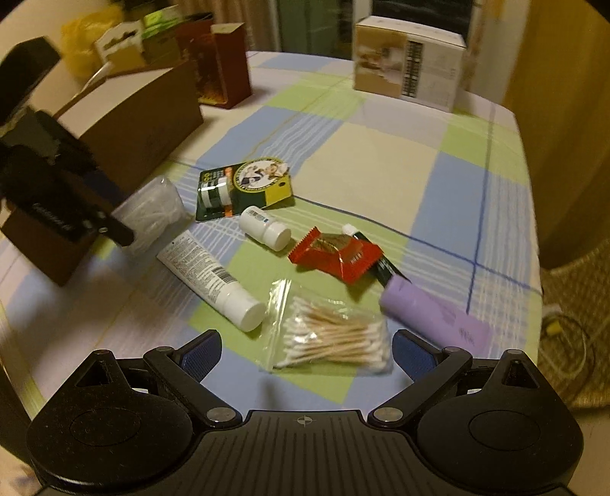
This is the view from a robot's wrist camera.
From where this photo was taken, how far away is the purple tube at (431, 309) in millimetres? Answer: 198 millimetres
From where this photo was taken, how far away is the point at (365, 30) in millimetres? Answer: 327 millimetres
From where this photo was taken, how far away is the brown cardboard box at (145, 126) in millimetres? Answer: 300 millimetres
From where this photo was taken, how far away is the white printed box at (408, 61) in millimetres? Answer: 346 millimetres
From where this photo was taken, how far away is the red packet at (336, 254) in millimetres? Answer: 227 millimetres
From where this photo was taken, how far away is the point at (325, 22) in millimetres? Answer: 1666 millimetres
